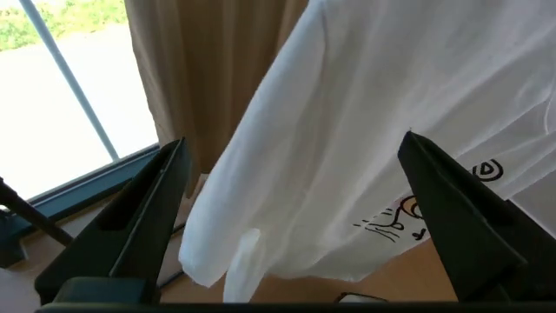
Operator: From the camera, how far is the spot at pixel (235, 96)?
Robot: 96.5 cm
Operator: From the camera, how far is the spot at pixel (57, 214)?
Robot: 113.3 cm
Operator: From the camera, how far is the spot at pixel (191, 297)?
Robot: 106.1 cm
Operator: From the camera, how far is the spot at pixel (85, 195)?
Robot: 119.3 cm
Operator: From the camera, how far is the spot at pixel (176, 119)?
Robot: 85.6 cm
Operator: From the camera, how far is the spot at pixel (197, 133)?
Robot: 106.0 cm
